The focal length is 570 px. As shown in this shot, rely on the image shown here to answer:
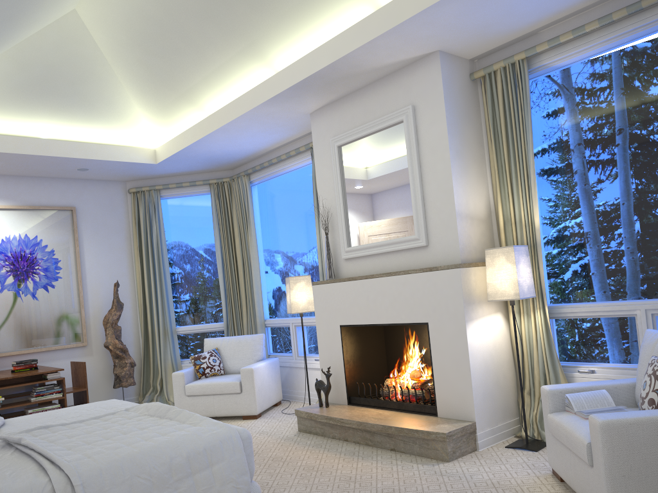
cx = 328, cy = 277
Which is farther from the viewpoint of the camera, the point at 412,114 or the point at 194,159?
the point at 194,159

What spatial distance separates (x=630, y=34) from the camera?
312 centimetres

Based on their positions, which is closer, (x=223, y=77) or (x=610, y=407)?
(x=610, y=407)

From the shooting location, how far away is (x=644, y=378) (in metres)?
2.48

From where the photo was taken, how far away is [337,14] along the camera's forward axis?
3601 mm

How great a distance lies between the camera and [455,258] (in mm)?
3599

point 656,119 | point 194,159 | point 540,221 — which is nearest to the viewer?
point 656,119

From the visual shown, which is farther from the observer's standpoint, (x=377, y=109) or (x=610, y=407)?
(x=377, y=109)

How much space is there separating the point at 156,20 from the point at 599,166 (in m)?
3.23

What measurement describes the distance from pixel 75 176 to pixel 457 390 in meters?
4.54

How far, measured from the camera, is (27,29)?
424 cm

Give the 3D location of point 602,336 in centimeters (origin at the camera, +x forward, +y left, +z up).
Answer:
(333, -160, -35)

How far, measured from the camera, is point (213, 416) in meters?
5.04

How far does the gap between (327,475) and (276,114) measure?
2.81m

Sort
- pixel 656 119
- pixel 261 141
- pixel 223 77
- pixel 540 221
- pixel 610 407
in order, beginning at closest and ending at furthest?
pixel 610 407
pixel 656 119
pixel 540 221
pixel 223 77
pixel 261 141

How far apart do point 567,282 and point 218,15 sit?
294 centimetres

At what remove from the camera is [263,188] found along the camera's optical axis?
19.7 feet

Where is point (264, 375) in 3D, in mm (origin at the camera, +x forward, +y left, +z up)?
(5168, 586, -892)

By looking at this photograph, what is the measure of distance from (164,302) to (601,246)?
4.50 m

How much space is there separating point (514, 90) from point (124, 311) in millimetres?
4601

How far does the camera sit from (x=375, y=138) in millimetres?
4064

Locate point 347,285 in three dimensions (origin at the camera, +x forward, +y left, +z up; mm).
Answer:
(4247, -137, -62)

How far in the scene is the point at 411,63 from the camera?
379 centimetres
